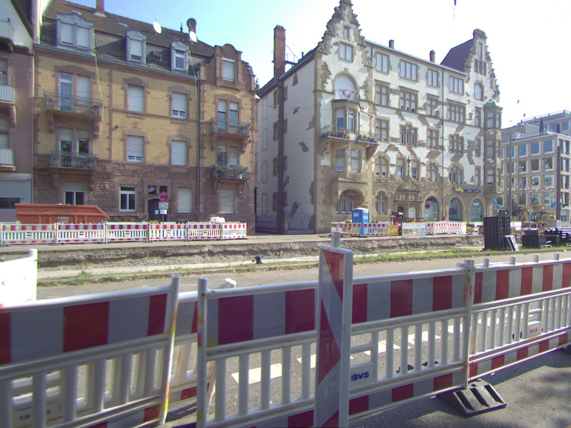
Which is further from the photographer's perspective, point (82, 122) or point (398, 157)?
point (398, 157)

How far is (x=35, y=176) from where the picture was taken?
909 inches

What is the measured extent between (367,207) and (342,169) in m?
5.10

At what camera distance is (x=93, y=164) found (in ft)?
79.1

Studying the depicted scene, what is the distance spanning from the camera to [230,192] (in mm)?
28739

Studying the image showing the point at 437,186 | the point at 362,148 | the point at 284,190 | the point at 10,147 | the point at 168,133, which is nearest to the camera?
the point at 10,147

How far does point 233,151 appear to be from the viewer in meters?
28.9

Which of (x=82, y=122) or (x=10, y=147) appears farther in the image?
(x=82, y=122)

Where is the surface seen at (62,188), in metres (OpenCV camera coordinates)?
(-14.39, -1.61, 23.83)

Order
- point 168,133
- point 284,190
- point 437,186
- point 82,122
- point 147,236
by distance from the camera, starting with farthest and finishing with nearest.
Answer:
point 437,186 > point 284,190 > point 168,133 > point 82,122 > point 147,236

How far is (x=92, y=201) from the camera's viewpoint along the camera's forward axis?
24.4 metres

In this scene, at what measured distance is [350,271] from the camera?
8.41 m

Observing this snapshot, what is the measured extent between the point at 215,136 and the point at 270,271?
70.3 feet

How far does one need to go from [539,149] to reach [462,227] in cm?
5960

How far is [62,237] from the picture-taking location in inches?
746

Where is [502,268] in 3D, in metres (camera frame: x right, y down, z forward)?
(1.97, 0.47, 3.06)

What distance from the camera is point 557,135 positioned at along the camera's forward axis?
2893 inches

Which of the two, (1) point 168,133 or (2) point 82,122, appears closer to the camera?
(2) point 82,122

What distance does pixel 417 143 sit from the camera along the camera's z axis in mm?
38540

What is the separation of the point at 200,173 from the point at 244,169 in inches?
144

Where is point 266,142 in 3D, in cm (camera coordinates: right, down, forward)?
(-218, -786, 4061)

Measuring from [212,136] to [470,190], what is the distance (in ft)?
108

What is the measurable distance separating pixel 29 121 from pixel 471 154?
145ft
